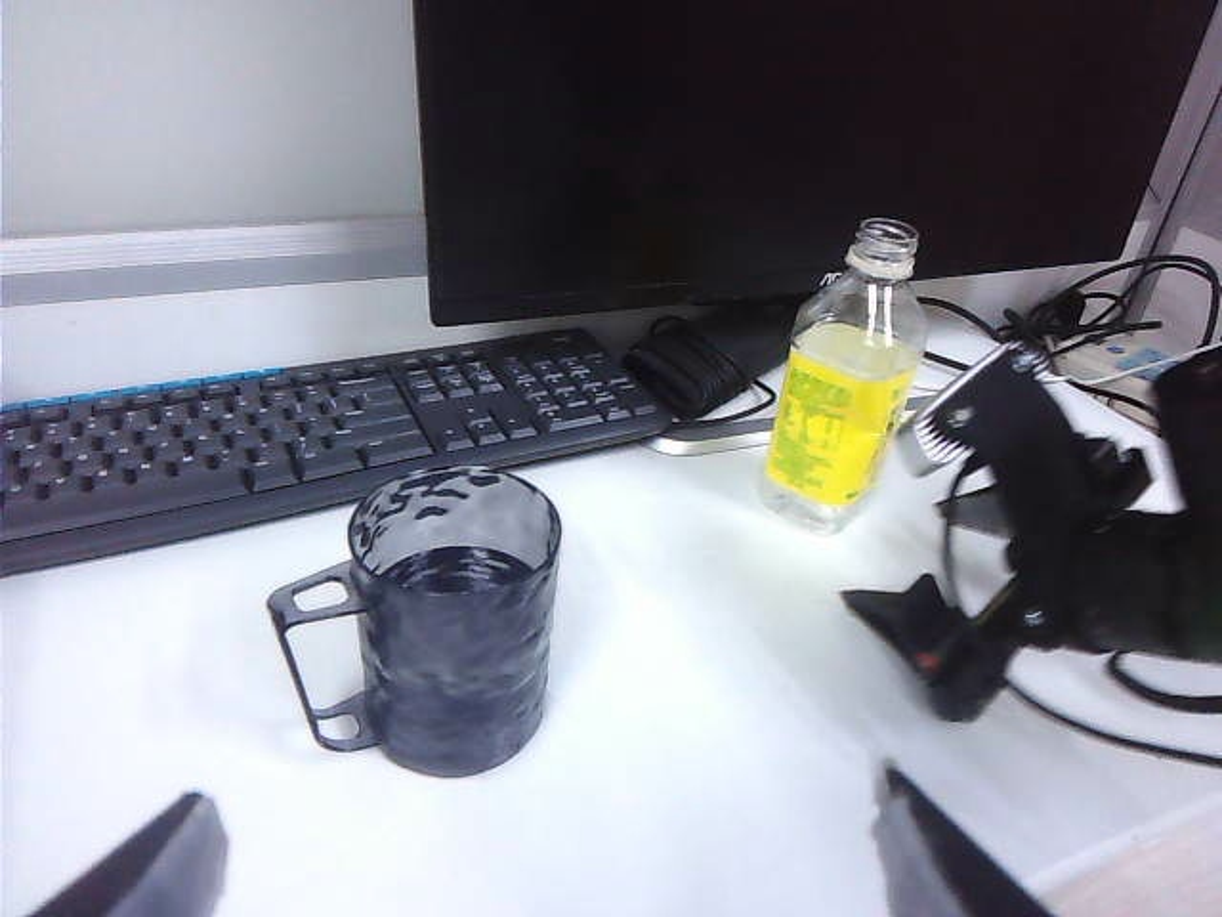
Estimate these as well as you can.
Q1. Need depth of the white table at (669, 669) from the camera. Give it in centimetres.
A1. Looks like 39.5 cm.

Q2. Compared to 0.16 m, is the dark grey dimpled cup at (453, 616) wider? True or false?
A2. false

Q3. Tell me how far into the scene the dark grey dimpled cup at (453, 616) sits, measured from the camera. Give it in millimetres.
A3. Close to 289 mm.

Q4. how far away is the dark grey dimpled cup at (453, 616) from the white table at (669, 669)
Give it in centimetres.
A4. Close to 13.8 cm.

